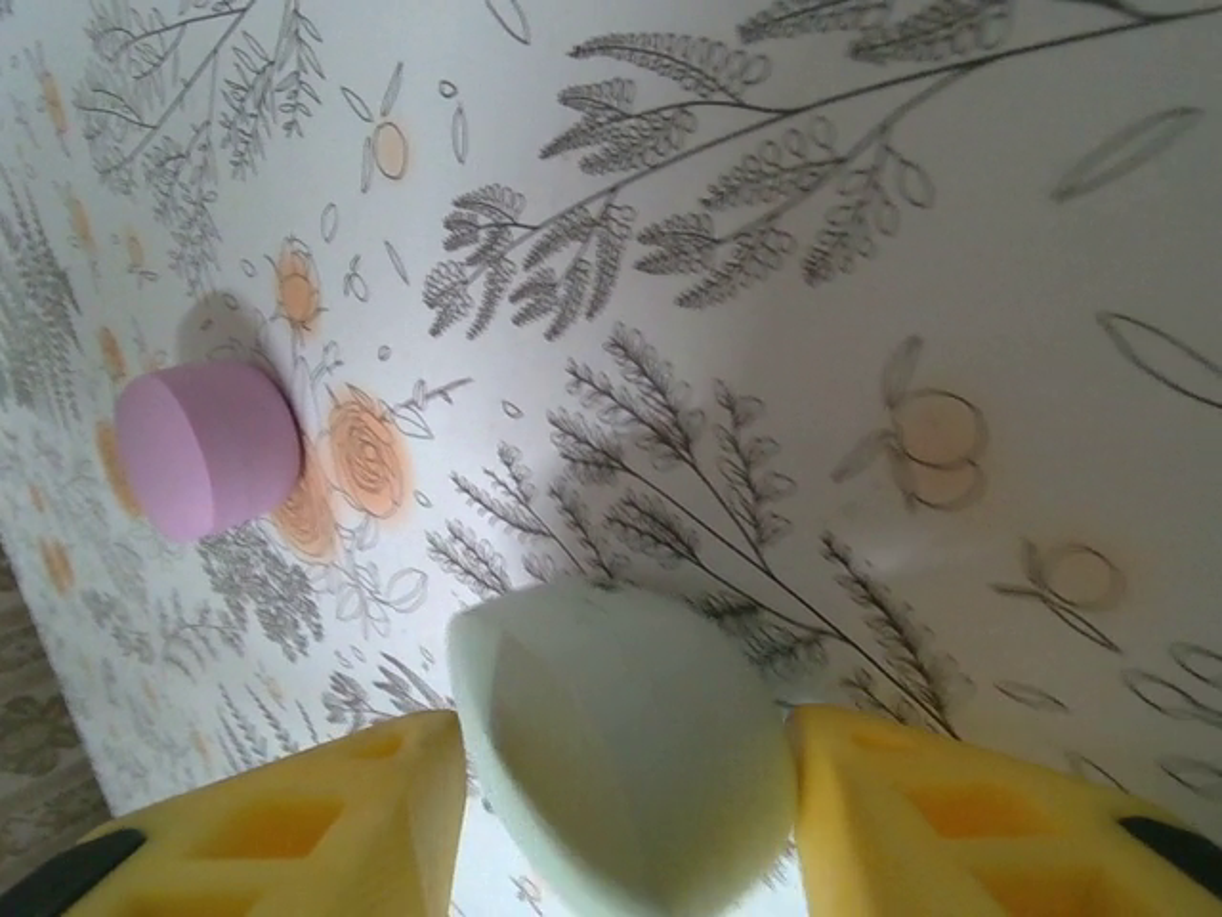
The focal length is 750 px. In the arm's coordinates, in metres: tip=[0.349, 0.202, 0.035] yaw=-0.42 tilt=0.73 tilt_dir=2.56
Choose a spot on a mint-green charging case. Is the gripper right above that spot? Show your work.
Mint-green charging case: at (621, 755)
Where the gripper would land: (626, 742)
Offset right in the image ≈ 0.008 m
Offset up in the image ≈ 0.008 m
Image right, in the arm's axes = (cos(yaw), sin(yaw)) = (cos(-0.42), sin(-0.42)) = (0.913, -0.408)
Image up, in the arm's axes = (-sin(yaw), cos(yaw)) = (0.408, 0.913)
Move = offset right × image right + offset up × image up = 0.008 × (0.913, -0.408) + 0.008 × (0.408, 0.913) = (0.011, 0.004) m
New position = tip + move = (0.349, 0.202) + (0.011, 0.004) = (0.360, 0.206) m
Distance to move = √(0.011² + 0.004²) = 0.012 m
Lined up (within 0.02 m)? 0.012 < 0.02, so yes
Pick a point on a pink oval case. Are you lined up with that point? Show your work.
Pink oval case: at (207, 449)
Where the gripper would land: (626, 742)
Offset right in the image ≈ -0.114 m
Offset up in the image ≈ 0.016 m
Image right, in the arm's axes = (cos(yaw), sin(yaw)) = (cos(-0.42), sin(-0.42)) = (0.913, -0.408)
Image up, in the arm's axes = (-sin(yaw), cos(yaw)) = (0.408, 0.913)
Move = offset right × image right + offset up × image up = -0.114 × (0.913, -0.408) + 0.016 × (0.408, 0.913) = (-0.098, 0.061) m
New position = tip + move = (0.349, 0.202) + (-0.098, 0.061) = (0.251, 0.263) m
Distance to move = √((-0.098)² + 0.061²) = 0.115 m
Lined up (within 0.02 m)? 0.115 ≥ 0.02, so no
